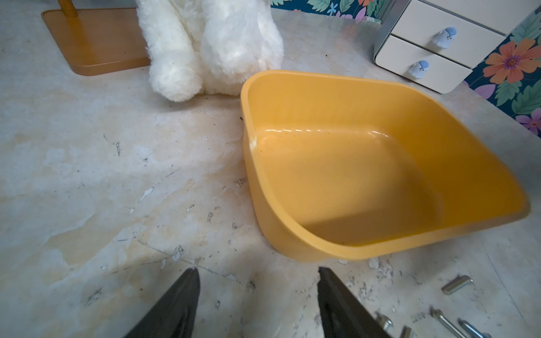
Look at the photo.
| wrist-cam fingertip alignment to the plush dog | 35 millimetres to the left, 103 millimetres up. |
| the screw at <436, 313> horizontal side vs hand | Right. |
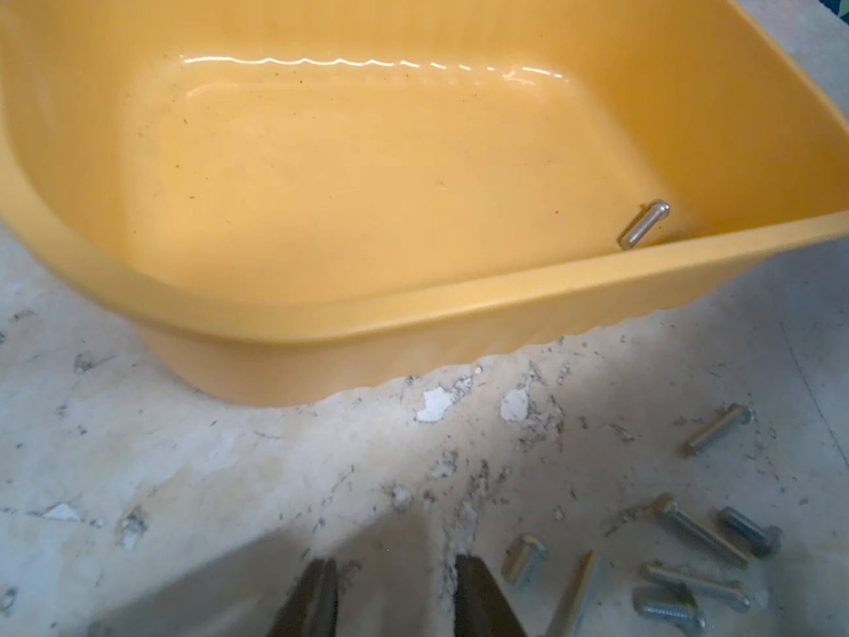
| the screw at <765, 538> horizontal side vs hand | Right. |
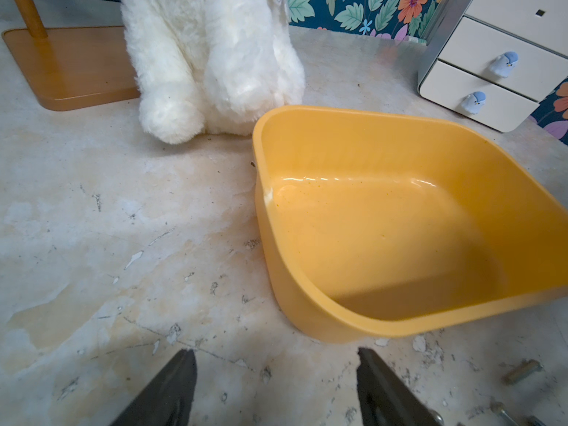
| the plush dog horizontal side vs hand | Left. |
